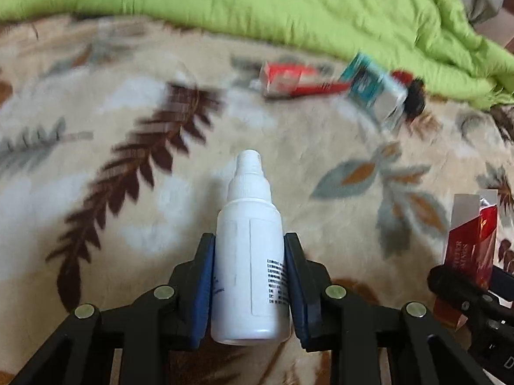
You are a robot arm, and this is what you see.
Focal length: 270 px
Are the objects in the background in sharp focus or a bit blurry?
A bit blurry
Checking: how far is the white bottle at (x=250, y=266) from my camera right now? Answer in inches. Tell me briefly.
Roughly 3.7 inches from the viewpoint.
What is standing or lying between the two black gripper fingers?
A white bottle
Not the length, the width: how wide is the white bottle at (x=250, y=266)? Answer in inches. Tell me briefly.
Something like 1.1 inches.
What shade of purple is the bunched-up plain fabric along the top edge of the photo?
It's lime green, not purple.
